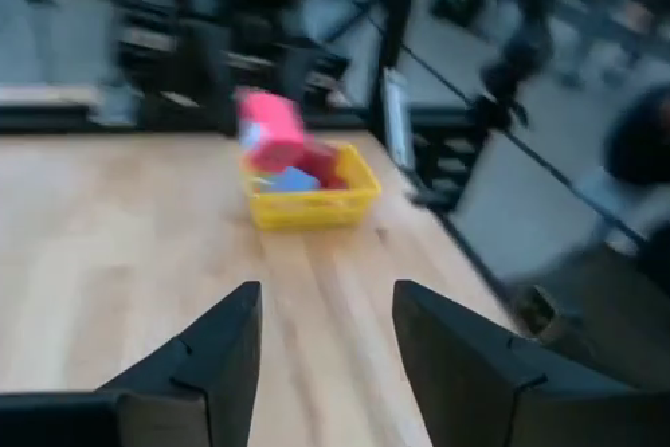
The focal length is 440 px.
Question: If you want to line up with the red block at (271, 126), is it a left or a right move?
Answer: For the red block at (271, 126), it's left.

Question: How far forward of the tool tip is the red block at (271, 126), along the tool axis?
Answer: 18.6 cm more.

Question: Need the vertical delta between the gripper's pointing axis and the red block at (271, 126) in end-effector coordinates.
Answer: Should be 1.6 cm up.

